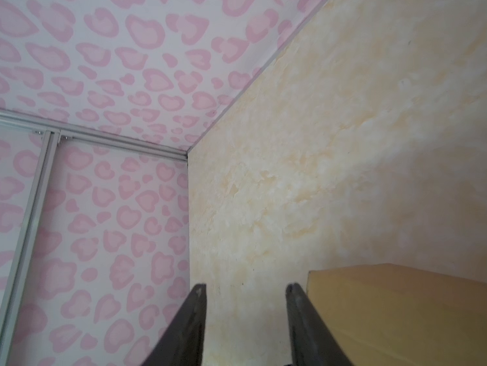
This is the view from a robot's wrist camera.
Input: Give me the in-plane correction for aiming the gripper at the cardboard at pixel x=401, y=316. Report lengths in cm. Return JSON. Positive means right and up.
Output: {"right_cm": 8.5, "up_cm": -2.9}
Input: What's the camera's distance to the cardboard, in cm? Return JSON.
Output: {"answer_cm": 11.7}
